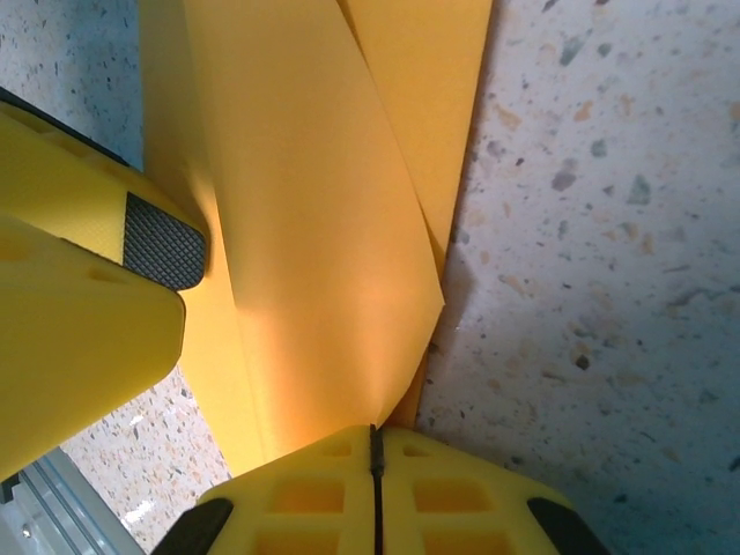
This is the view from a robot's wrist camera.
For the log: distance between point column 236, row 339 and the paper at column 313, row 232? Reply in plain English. A string stretched from point column 236, row 339 to the paper at column 313, row 232 would measure 44 mm.
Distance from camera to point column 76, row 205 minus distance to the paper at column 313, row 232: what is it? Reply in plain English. The extra depth of point column 76, row 205 over the paper at column 313, row 232 is 21 mm.
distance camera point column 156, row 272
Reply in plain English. In camera coordinates, point column 156, row 272 has a depth of 115 mm.
